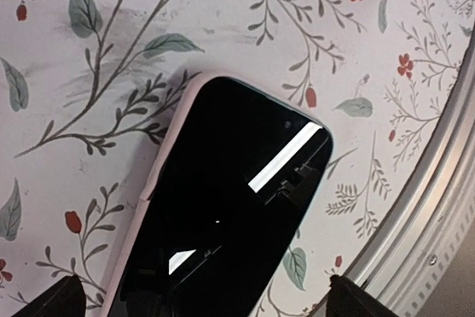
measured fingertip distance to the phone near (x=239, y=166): 2.1 inches
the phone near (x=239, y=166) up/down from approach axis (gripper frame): up: 1.2 inches
